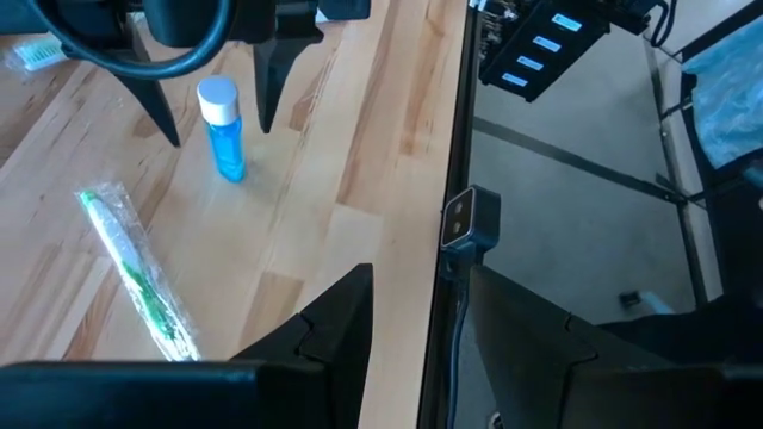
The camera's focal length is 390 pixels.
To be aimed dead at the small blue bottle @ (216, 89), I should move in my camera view up.
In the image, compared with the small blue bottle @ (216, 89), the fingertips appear lower.
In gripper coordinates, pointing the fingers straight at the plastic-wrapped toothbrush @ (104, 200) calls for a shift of 8.0 inches to the left and 0.9 inches down.
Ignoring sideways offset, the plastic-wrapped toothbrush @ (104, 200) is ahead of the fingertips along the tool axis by 6.1 inches.
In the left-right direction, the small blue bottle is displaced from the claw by 4.3 inches to the left.
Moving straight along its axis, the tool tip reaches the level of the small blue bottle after 5.5 inches.
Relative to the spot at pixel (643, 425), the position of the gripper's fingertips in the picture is higher.
